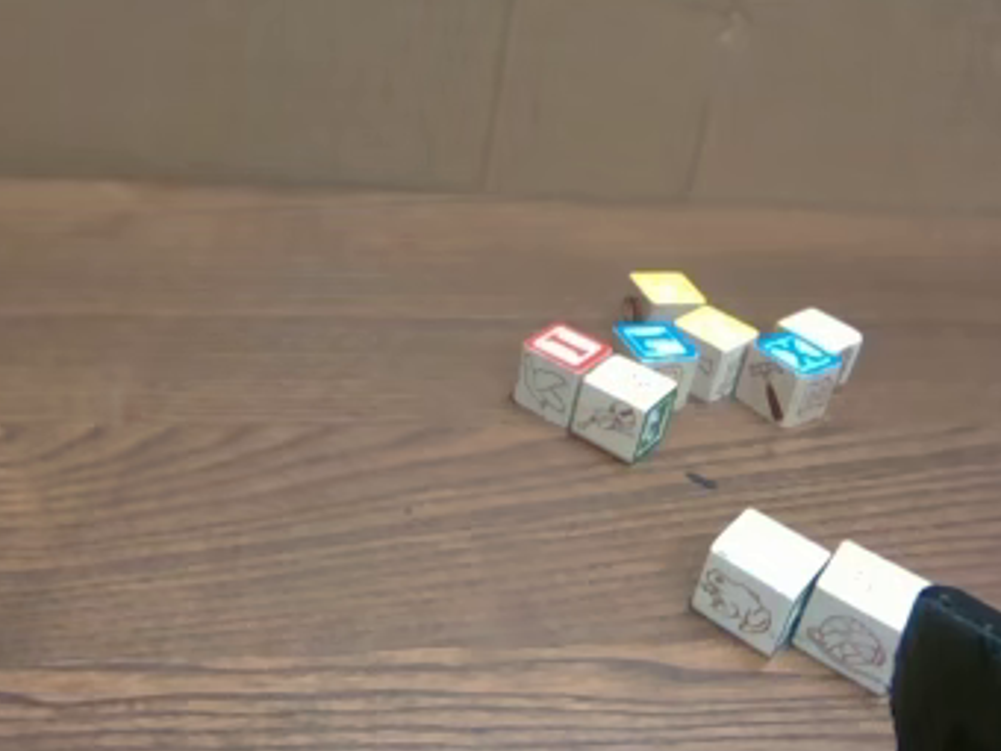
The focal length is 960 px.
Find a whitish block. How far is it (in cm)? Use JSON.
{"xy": [766, 561], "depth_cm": 31.4}
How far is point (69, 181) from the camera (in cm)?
59.8
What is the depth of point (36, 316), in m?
0.460
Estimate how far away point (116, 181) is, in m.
0.604
